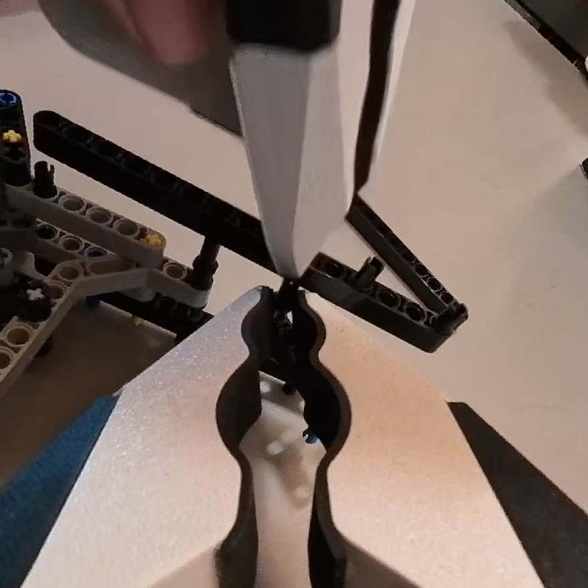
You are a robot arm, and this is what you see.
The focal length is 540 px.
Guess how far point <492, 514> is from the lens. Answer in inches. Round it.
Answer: 3 inches
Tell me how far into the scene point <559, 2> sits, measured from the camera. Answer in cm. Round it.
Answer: 47 centimetres
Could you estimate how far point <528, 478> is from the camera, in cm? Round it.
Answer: 8 centimetres
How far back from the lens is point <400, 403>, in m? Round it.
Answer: 0.09 metres
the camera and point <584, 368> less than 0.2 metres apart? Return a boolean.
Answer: false
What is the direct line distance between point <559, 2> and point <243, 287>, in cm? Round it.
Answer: 42 centimetres
